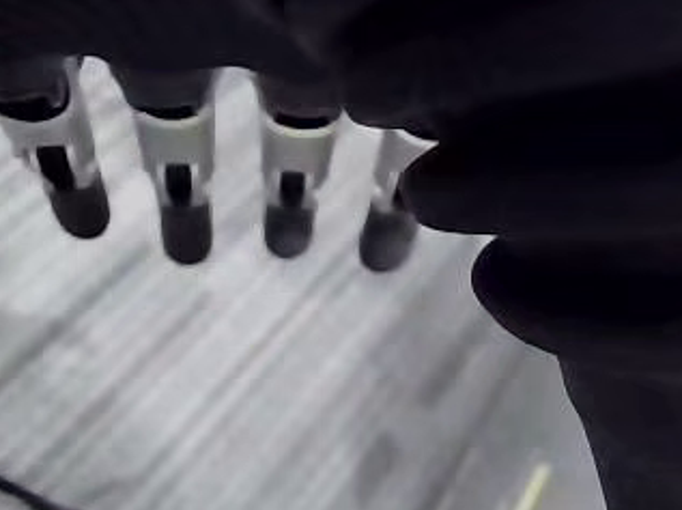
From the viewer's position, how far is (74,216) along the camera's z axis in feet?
0.583

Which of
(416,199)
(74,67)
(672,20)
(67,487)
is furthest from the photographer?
(67,487)

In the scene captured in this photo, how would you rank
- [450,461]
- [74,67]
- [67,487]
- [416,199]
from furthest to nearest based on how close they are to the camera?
[450,461] > [67,487] > [74,67] > [416,199]

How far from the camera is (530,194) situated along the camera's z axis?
0.064m

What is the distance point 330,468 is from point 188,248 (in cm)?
45.2

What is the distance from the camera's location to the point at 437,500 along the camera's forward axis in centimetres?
62.0

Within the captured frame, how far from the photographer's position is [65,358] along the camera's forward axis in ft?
1.803

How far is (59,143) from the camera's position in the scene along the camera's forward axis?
0.141 m

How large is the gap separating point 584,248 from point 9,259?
0.602m

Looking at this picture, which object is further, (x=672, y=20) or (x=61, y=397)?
(x=61, y=397)

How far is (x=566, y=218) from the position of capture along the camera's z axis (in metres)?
0.063

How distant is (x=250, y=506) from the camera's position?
553 millimetres

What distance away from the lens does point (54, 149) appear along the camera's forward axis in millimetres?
142

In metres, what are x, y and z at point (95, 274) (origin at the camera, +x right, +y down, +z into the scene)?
(-0.231, 0.017, 0.593)

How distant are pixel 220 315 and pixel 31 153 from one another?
48.6 cm

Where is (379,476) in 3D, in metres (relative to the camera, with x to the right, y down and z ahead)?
(0.037, 0.213, 0.610)

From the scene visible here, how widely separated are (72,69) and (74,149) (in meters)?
0.025

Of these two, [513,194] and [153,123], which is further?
[153,123]

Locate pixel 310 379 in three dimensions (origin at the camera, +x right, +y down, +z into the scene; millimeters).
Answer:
(-30, 121, 625)

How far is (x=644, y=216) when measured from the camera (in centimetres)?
5.8

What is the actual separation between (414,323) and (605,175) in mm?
640

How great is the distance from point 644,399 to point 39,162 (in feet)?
0.428

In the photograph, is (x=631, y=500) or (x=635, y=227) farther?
(x=631, y=500)
